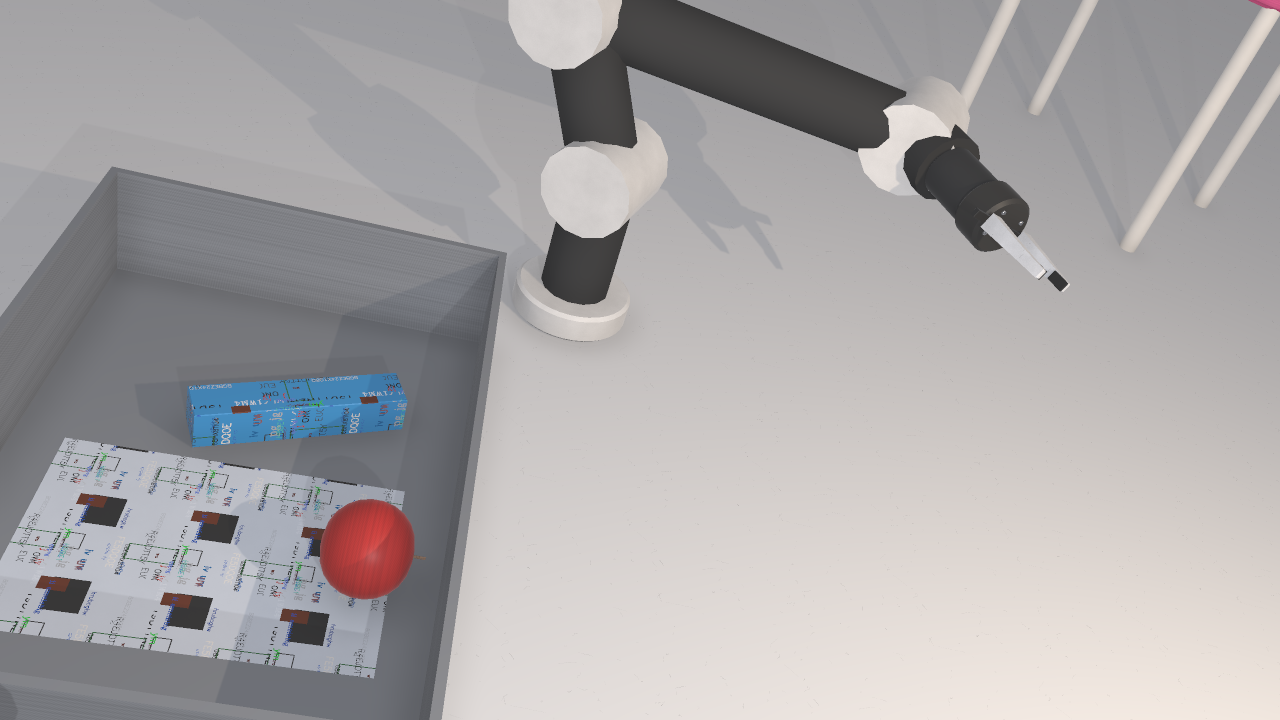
greater camera distance (the spot at (x=304, y=201), the box located at (x=294, y=408)) = spot at (x=304, y=201)
distance camera to the spot at (x=523, y=169) (metres) = 1.6
depth reading for the spot at (x=31, y=339) (metres) = 1.0
Euclidean distance the box located at (x=294, y=408) to the spot at (x=523, y=169) (metres) = 0.7
the spot at (x=57, y=452) depth estimate (metres) = 1.0
the spot at (x=827, y=168) observed depth (metres) = 1.9
straight-line distance the spot at (x=304, y=201) to the spot at (x=827, y=168) (metres) = 0.9
camera-to-spot at (x=16, y=270) distance (metres) = 1.2
